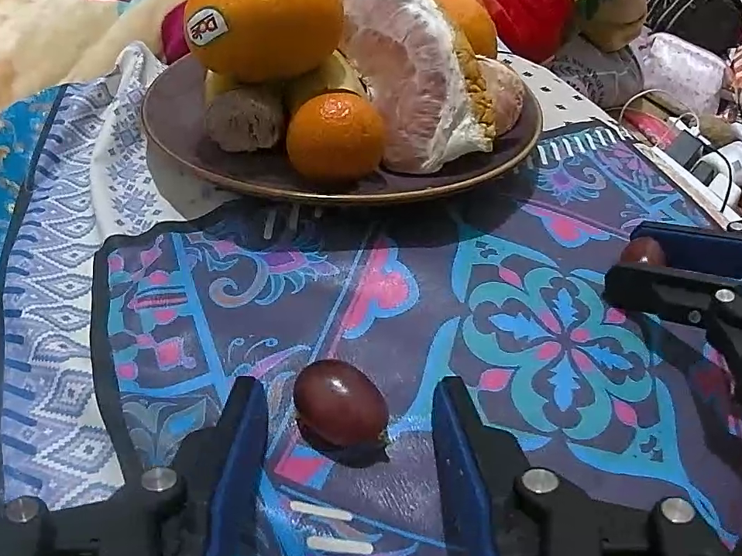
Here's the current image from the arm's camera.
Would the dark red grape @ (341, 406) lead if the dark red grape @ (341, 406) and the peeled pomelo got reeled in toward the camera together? yes
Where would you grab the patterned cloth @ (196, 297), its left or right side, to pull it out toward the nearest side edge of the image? left
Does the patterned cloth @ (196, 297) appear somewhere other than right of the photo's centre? yes
